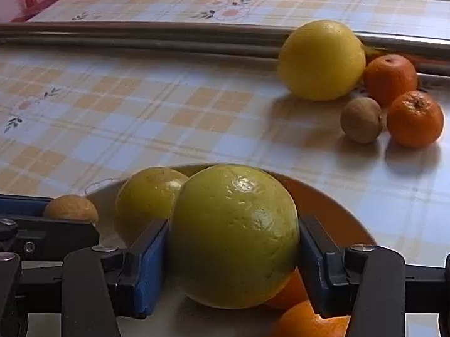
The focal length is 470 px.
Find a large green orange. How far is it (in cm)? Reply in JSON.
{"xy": [232, 234], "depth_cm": 11.8}
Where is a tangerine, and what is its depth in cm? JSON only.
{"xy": [413, 116], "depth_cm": 26.5}
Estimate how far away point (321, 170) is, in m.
0.280
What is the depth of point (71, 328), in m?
0.066
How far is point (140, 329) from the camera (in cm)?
20.4
